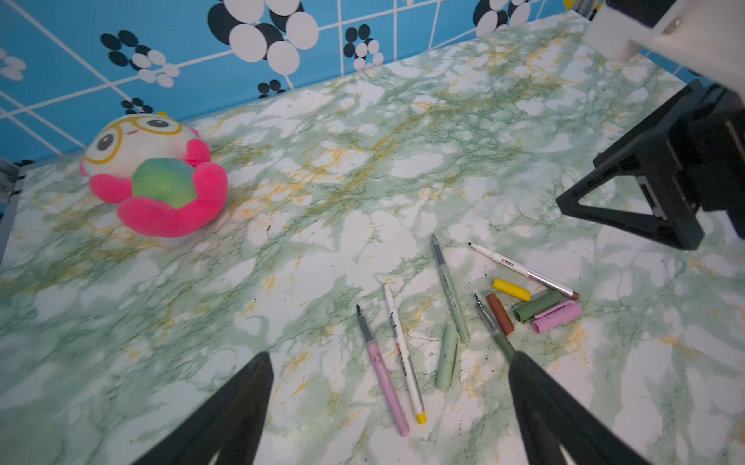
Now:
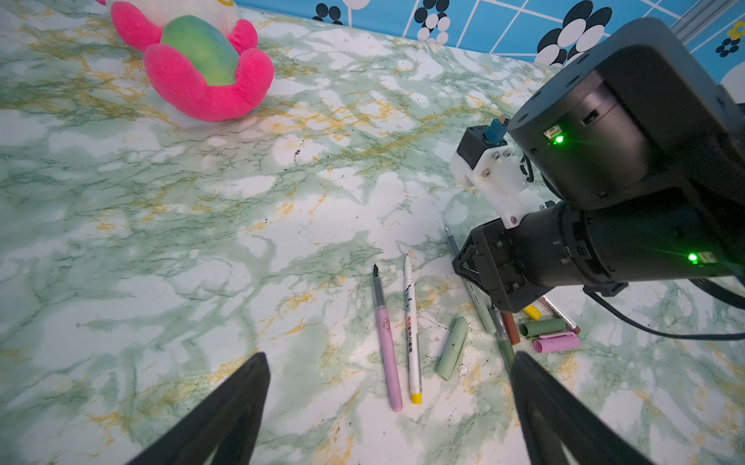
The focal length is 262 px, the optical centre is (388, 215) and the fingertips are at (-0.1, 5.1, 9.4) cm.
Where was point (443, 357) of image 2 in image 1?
[439, 370]
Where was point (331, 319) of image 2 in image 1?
[329, 368]
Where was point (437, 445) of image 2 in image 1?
[452, 457]
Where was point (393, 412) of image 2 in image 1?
[402, 437]
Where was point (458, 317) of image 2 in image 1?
[447, 326]
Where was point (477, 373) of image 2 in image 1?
[478, 374]
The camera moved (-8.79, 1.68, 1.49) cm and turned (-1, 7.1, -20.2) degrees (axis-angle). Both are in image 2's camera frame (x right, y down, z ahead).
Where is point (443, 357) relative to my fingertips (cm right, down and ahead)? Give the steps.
In image 1: (439, 370)
Lens distortion: small
Corrected for the turn = (439, 370) rotated by (1, -7.1, 20.2) degrees = (352, 366)
Parallax in x = 352 - 443 = -91 px
Pixels from centre = 352 - 388 = -36 px
Depth = (focal length * move right - pixels from centre * move ahead) / parallax = (262 * (-8.79) - (-36) * 1.49) / (-91) = (-2302.98 - (-53.64)) / (-91) = -2249.34 / (-91) = 24.7 cm
Right of the camera ≈ 5.2 cm
Down from the camera ≈ 12.6 cm
From the fingertips = (right, down, depth) - fingertips = (5.2, 12.6, 24.7) - (-0.1, 5.1, 9.4) = (5.3, 7.5, 15.3) cm
Between the fingers? no
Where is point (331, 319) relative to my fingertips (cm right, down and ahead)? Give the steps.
In image 1: (329, 368)
Lens distortion: small
Corrected for the turn = (329, 368) rotated by (1, -7.1, 20.2) degrees = (244, 333)
Parallax in x = 244 - 331 = -87 px
Pixels from centre = 244 - 388 = -144 px
Depth = (focal length * move right - pixels from centre * move ahead) / parallax = (262 * (-8.79) - (-144) * 1.49) / (-87) = (-2302.98 - (-214.56)) / (-87) = -2088.42 / (-87) = 24.0 cm
Right of the camera ≈ -5.2 cm
Down from the camera ≈ 8.9 cm
From the fingertips = (right, down, depth) - fingertips = (-5.2, 8.9, 24.0) - (-0.1, 5.1, 9.4) = (-5.1, 3.8, 14.6) cm
Between the fingers? no
